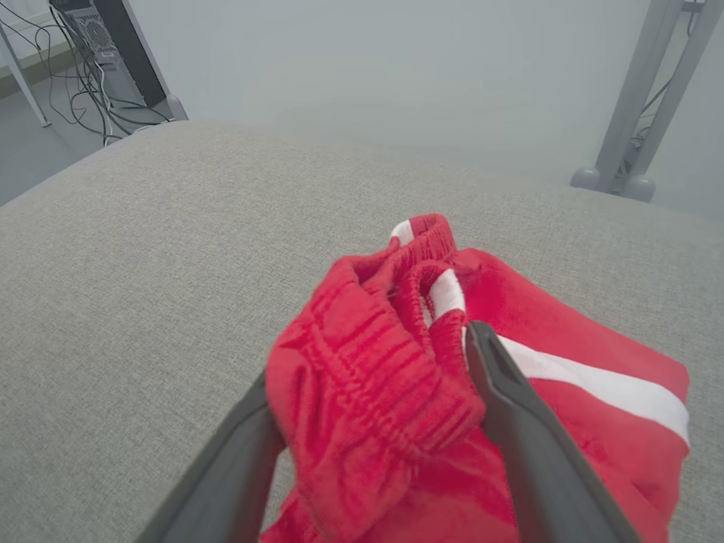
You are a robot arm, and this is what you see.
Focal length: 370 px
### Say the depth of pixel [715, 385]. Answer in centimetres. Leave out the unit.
18

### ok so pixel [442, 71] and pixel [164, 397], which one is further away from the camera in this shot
pixel [442, 71]

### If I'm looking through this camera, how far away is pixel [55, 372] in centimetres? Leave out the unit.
24

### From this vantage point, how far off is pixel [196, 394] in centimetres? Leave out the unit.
21

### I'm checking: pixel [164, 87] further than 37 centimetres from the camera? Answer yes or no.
Yes

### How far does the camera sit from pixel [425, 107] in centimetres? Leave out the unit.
58

